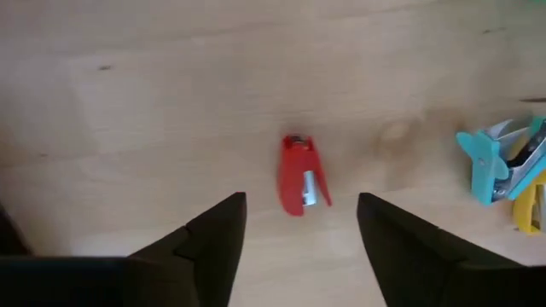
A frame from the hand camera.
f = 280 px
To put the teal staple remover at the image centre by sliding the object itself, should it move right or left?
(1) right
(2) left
2
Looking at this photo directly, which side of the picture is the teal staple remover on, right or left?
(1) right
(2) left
1
